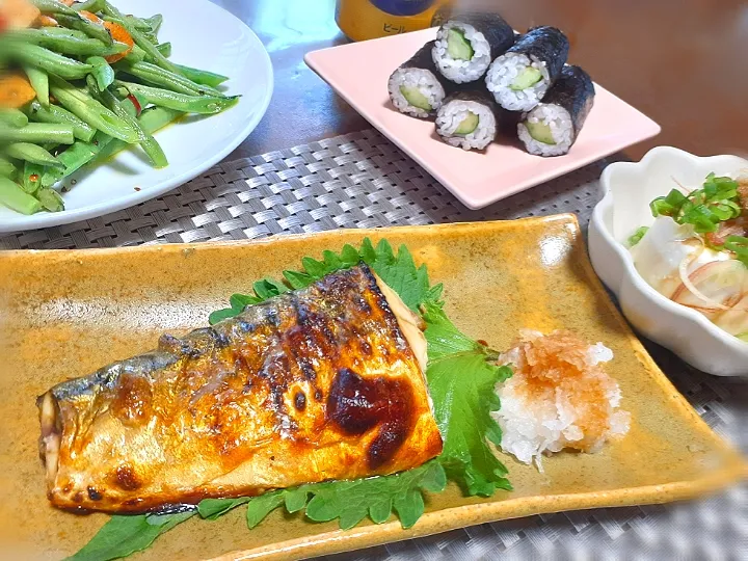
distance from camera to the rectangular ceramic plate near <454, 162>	17.4in
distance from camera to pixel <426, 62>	18.6in
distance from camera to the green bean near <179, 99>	16.6in
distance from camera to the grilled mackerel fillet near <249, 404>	11.8in
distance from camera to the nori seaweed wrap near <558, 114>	17.6in
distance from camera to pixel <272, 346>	12.2in
